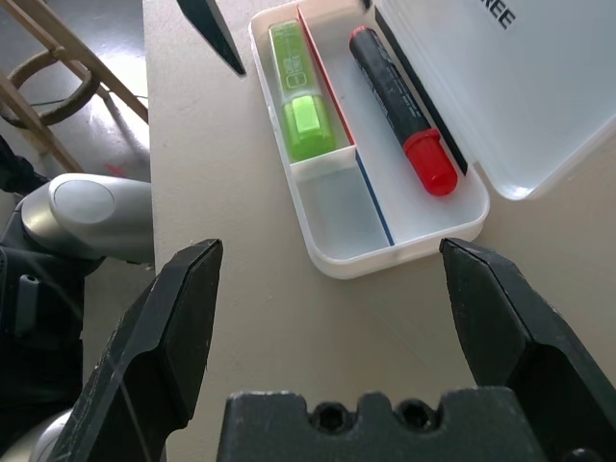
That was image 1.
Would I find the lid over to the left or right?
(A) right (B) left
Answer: A
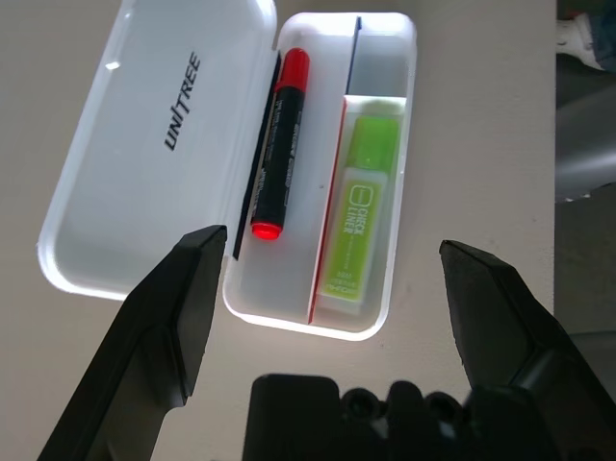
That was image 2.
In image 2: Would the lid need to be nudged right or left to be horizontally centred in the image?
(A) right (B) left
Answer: A
